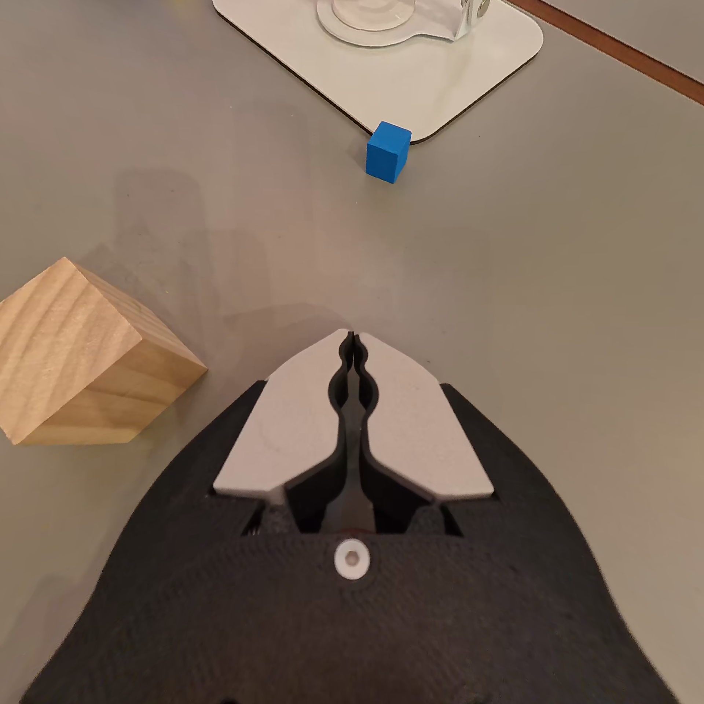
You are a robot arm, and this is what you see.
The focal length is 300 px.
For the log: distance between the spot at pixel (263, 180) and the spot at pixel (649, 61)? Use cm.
29.8 cm
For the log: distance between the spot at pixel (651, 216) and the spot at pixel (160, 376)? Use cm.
28.7 cm
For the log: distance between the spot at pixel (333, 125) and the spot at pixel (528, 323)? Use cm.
18.2 cm
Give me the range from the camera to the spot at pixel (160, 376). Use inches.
5.0 in
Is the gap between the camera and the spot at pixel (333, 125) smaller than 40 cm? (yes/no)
yes
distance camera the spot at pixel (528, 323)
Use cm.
16.2 cm
